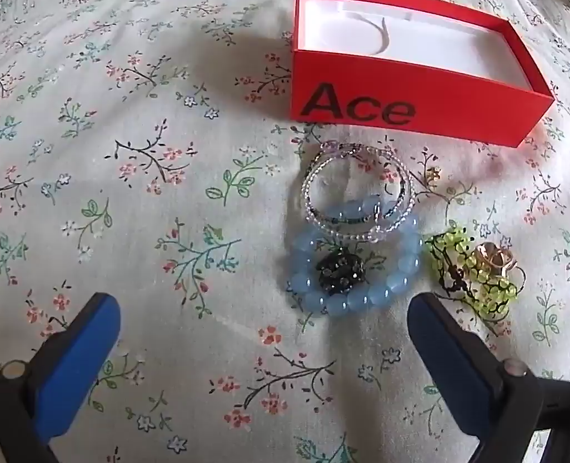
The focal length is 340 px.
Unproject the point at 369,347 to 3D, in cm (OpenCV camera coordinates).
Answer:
(4.2, 5.8, 15.9)

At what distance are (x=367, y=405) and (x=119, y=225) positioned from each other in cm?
16.3

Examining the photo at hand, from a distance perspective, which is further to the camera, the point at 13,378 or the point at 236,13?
the point at 236,13

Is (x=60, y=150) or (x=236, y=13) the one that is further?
(x=236, y=13)

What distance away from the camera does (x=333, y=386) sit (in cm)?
15.3

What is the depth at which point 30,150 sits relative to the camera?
0.197 metres

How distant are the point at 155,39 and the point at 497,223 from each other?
302 millimetres

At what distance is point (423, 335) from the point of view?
104 mm

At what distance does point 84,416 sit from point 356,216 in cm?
18.0

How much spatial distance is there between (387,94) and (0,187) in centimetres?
26.7

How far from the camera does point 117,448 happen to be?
0.127 meters

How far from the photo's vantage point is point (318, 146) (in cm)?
20.8

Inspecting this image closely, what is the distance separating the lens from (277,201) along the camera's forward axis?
19.2 cm

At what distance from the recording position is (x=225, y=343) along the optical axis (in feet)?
0.521

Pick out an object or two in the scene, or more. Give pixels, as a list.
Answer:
- pale blue bead bracelet [358, 300]
- clear crystal bracelet [356, 195]

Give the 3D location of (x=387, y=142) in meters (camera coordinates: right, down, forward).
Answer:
(0.066, -0.055, 0.205)

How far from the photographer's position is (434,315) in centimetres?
9.8

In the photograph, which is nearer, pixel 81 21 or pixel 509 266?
pixel 509 266
